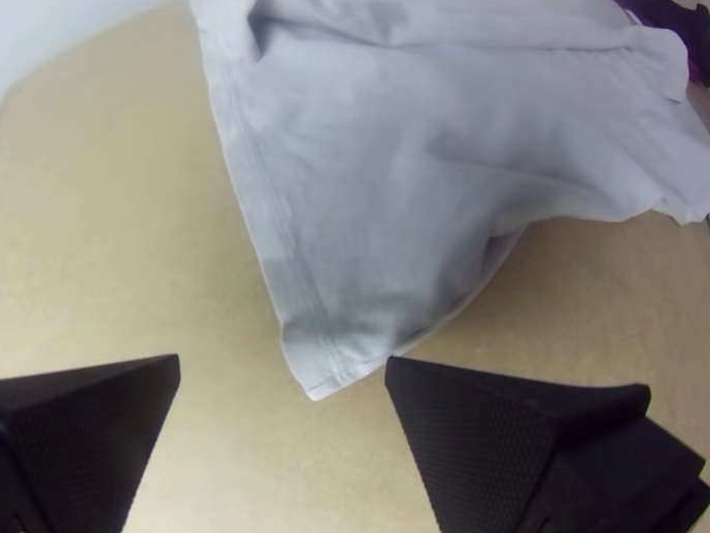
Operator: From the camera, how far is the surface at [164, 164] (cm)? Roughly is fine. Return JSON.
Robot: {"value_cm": 18}
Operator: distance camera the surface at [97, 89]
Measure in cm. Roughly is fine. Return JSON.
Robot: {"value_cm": 21}
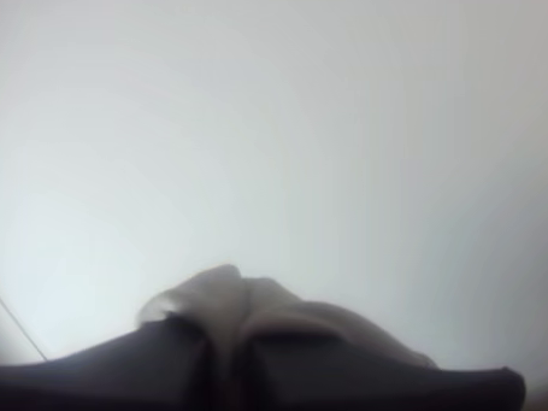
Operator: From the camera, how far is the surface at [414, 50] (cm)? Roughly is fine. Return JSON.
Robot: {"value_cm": 47}
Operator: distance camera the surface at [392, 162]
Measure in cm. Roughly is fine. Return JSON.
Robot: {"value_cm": 54}
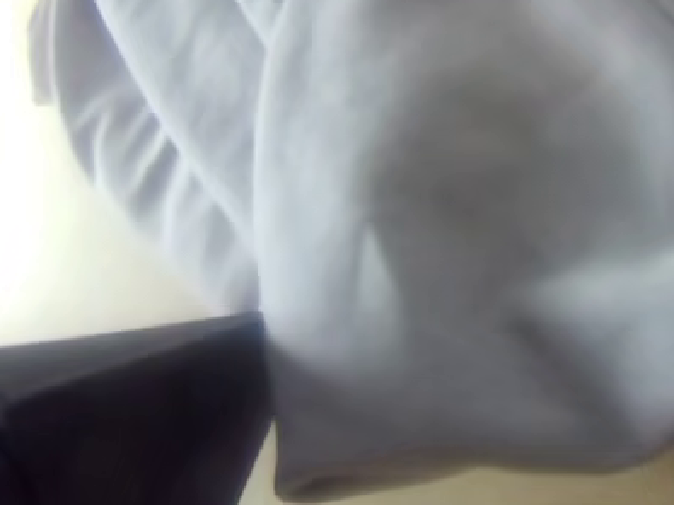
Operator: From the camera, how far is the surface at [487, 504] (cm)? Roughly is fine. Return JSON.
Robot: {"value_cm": 14}
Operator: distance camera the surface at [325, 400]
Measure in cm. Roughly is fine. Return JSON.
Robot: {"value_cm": 10}
